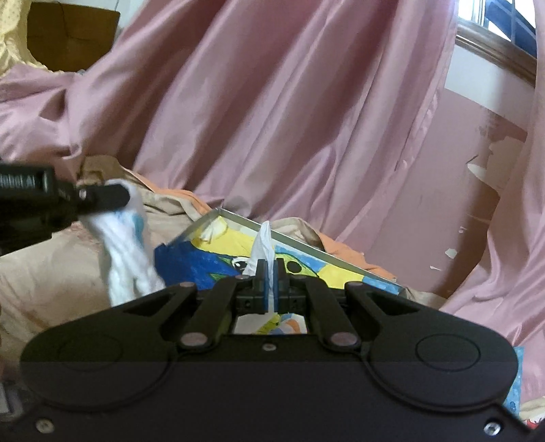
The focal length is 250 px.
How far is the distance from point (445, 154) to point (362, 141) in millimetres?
228

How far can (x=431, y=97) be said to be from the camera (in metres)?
0.384

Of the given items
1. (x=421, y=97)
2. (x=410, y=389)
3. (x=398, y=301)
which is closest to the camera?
(x=410, y=389)

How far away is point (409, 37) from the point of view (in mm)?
327

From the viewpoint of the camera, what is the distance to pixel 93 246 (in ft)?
1.316

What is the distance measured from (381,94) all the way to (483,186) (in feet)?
1.115

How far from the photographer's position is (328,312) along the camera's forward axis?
0.073 m

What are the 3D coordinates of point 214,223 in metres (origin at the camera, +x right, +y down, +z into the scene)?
(-0.133, -0.002, 0.543)

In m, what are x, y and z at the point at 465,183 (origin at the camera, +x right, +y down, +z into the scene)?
(0.442, -0.095, 0.466)

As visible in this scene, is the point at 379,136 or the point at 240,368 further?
the point at 379,136

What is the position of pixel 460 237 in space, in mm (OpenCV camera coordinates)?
(446, 31, 498)

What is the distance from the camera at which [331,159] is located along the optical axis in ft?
1.710

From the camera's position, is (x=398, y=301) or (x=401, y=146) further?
(x=401, y=146)

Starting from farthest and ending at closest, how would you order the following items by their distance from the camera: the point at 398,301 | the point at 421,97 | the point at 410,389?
1. the point at 421,97
2. the point at 398,301
3. the point at 410,389

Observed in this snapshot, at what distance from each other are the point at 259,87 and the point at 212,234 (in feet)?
1.031

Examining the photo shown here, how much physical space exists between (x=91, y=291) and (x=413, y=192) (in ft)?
2.196

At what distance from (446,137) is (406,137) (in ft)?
0.452

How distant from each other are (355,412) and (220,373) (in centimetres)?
2.9

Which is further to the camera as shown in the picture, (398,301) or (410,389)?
(398,301)

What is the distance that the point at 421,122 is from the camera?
40.6 centimetres

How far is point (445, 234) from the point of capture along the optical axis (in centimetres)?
51.4

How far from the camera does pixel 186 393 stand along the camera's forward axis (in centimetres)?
4.1

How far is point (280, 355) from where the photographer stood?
0.181 ft
